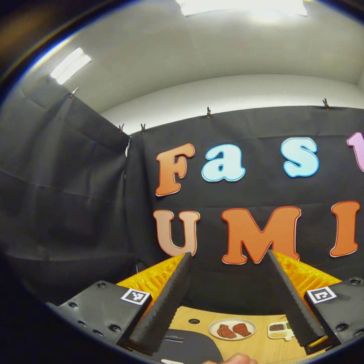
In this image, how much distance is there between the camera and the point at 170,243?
895 mm

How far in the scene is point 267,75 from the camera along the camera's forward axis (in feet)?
4.82

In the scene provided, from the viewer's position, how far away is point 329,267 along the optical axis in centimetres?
40.0

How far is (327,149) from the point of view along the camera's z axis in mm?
536

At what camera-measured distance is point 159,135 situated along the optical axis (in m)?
1.22

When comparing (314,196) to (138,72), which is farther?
(138,72)

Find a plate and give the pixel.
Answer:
(231,329)

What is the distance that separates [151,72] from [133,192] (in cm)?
168.8

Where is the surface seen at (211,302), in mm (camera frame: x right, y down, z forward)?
(99, 753, 651)

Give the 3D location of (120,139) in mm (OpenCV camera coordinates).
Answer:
(-544, -395, 1278)

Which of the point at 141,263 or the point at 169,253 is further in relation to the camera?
the point at 141,263

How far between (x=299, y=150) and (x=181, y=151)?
69.4cm

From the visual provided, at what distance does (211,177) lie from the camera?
83.7cm

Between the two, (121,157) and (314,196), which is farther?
(121,157)

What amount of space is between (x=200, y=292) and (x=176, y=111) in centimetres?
173.5

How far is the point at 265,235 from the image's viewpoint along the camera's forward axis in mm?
598

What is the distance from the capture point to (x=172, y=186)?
0.97 meters

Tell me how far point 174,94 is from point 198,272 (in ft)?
6.50
